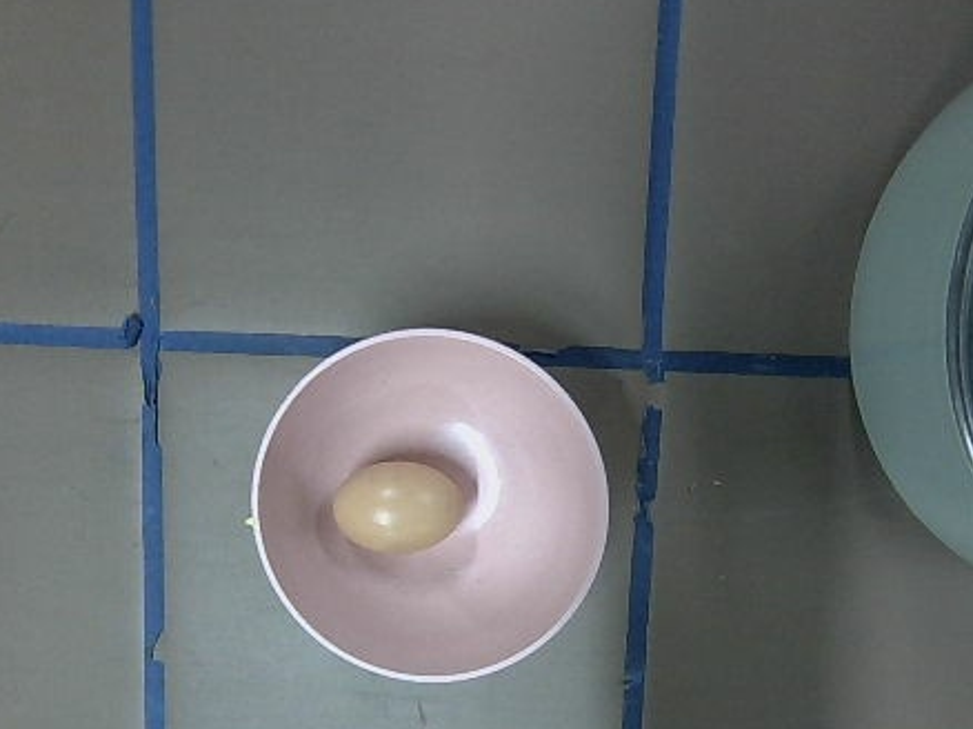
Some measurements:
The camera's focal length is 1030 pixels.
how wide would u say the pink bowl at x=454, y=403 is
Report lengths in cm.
14.9cm
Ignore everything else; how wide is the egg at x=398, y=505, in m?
0.041m
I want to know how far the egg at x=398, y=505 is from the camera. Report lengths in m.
0.461m
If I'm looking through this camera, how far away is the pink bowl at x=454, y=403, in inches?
18.7in
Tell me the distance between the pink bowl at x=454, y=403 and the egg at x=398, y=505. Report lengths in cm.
5.5cm
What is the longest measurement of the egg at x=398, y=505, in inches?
2.4in
